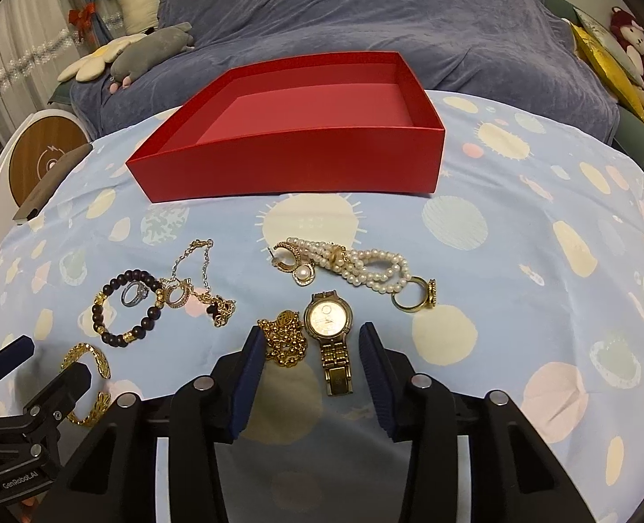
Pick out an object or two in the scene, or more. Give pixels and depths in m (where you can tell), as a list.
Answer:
- dark bead bracelet (128, 310)
- pearl bracelet (354, 263)
- thin chain (205, 274)
- gold watch (330, 332): 0.118 m
- gold bangle (101, 363)
- gold chain (284, 338)

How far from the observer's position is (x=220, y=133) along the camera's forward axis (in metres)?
0.268

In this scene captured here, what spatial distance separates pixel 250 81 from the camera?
0.317 meters

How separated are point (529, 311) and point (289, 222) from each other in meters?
0.159

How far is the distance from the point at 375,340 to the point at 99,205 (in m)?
0.315

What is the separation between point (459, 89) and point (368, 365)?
79.2 cm

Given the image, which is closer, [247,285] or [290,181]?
[247,285]

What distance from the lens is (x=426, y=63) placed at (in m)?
0.551

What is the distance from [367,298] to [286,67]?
33.3 centimetres

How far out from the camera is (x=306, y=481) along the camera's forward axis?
0.087 m

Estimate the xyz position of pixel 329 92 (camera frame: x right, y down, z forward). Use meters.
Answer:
(0.011, -0.214, 0.297)

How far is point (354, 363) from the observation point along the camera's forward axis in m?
0.118

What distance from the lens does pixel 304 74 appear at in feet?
0.999

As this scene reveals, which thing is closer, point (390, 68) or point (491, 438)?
point (491, 438)

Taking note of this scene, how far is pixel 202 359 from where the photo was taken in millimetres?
125

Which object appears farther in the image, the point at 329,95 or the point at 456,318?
the point at 329,95

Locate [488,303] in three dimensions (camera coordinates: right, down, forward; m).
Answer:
(0.091, 0.023, 0.126)

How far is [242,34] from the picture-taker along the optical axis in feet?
2.660
